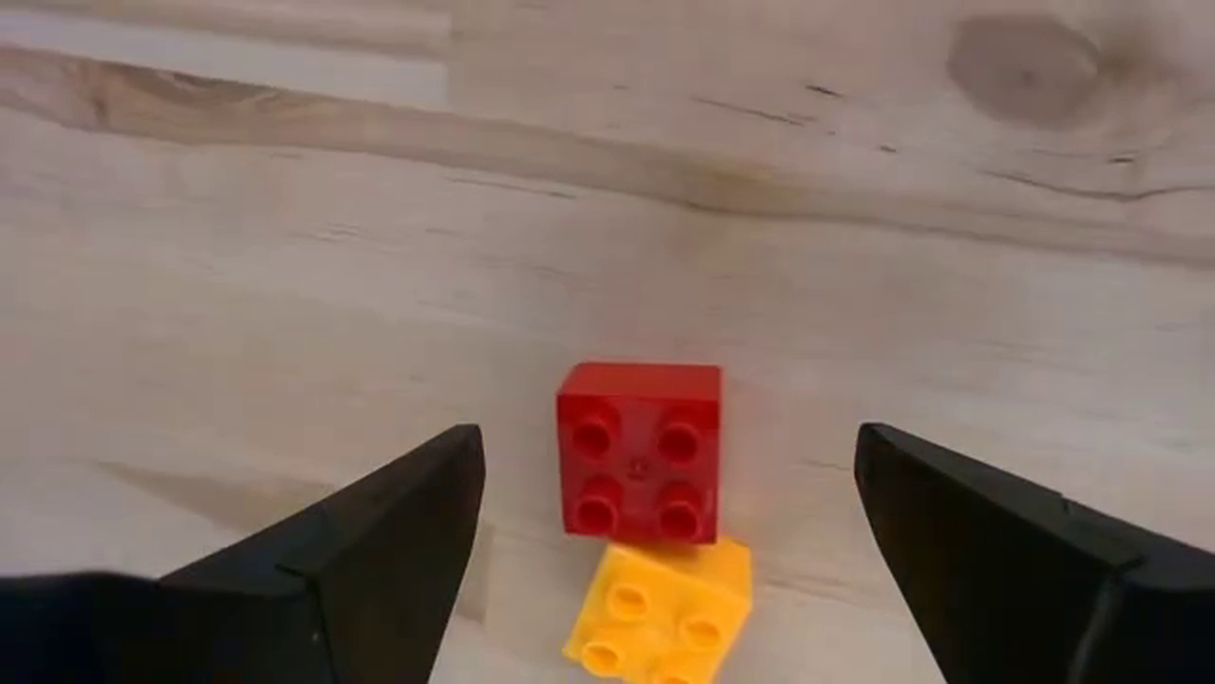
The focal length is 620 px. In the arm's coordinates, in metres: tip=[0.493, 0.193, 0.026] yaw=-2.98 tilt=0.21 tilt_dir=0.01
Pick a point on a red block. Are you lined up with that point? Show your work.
Red block: at (640, 453)
Spot straight below the gripper: (684, 424)
Offset right in the picture ≈ -0.008 m
Offset up in the picture ≈ -0.007 m
Picture right, in the arm's axes = (cos(yaw), sin(yaw)) = (cos(-2.98), sin(-2.98)) = (-0.987, -0.161)
Picture up, in the arm's axes = (-sin(yaw), cos(yaw)) = (0.161, -0.987)
Move = offset right · picture right + offset up · picture up = -0.008 · (-0.987, -0.161) + (-0.007) · (0.161, -0.987) = (0.007, 0.008) m
Target = tip + move = (0.493, 0.193) + (0.007, 0.008) = (0.500, 0.201) m
Length of the move = √(0.007² + 0.008²) = 0.011 m
Lined up (within 0.02 m)? 0.011 < 0.02, so yes
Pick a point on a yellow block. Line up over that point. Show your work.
Yellow block: at (659, 605)
Spot straight below the gripper: (684, 424)
Offset right in the picture ≈ -0.004 m
Offset up in the picture ≈ -0.041 m
Picture right, in the arm's axes = (cos(yaw), sin(yaw)) = (cos(-2.98), sin(-2.98)) = (-0.987, -0.161)
Picture up, in the arm's axes = (-sin(yaw), cos(yaw)) = (0.161, -0.987)
Move = offset right · picture right + offset up · picture up = -0.004 · (-0.987, -0.161) + (-0.041) · (0.161, -0.987) = (-0.003, 0.041) m
Target = tip + move = (0.493, 0.193) + (-0.003, 0.041) = (0.490, 0.234) m
Length of the move = √((-0.003)² + 0.041²) = 0.041 m
Already lined up (within 0.02 m)? 0.041 ≥ 0.02, so no
